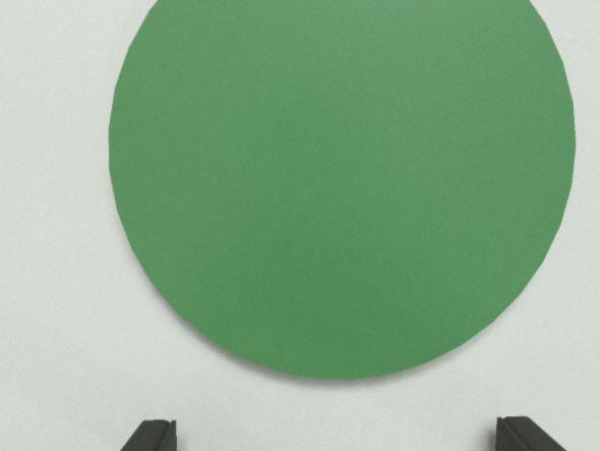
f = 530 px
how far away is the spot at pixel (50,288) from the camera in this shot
4.4 inches
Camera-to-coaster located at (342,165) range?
4.1 inches
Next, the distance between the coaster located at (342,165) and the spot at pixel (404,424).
2.3 inches
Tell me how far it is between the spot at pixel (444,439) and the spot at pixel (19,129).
4.4 inches
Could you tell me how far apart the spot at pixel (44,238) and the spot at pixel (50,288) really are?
0.4 inches
